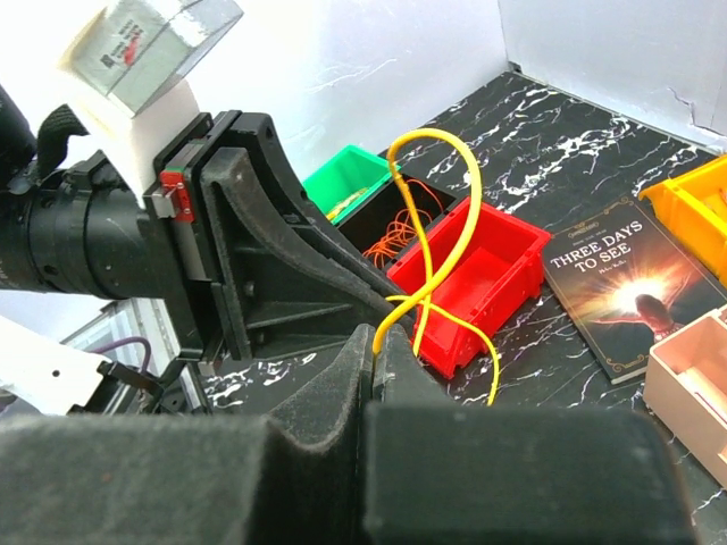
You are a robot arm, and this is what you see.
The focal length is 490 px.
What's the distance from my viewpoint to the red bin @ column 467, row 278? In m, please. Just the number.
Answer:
0.603
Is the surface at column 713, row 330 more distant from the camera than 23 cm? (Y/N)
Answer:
Y
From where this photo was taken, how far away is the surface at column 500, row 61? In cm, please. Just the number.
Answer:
90.1
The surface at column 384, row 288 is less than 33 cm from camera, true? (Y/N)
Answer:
Y
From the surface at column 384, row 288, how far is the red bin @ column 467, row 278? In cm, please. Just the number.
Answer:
38.0
